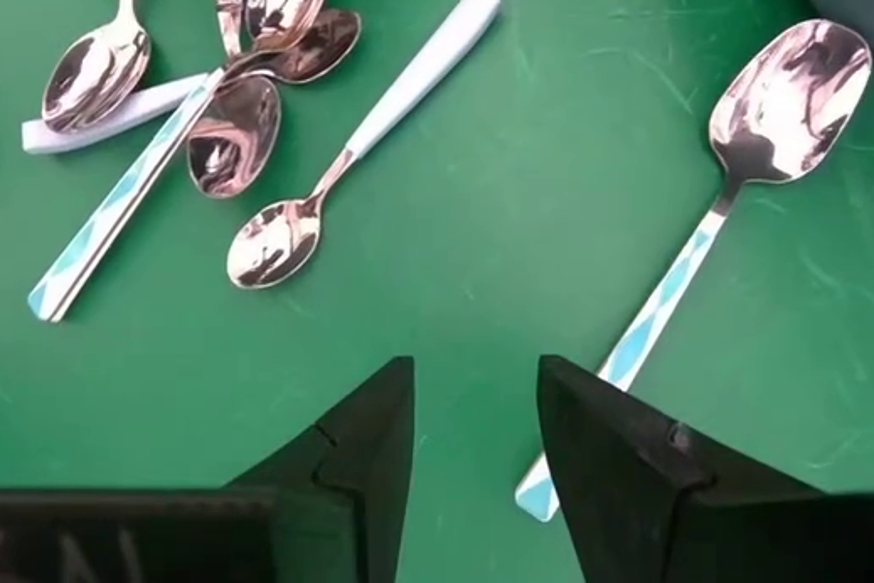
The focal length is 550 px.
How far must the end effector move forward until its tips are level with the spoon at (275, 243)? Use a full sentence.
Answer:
The along-axis distance from the fingertips to the spoon at (275, 243) works out to 11.2cm.
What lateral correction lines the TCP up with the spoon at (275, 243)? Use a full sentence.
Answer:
The sideways correction needed to align the end effector with the spoon at (275, 243) is 6.8cm left.
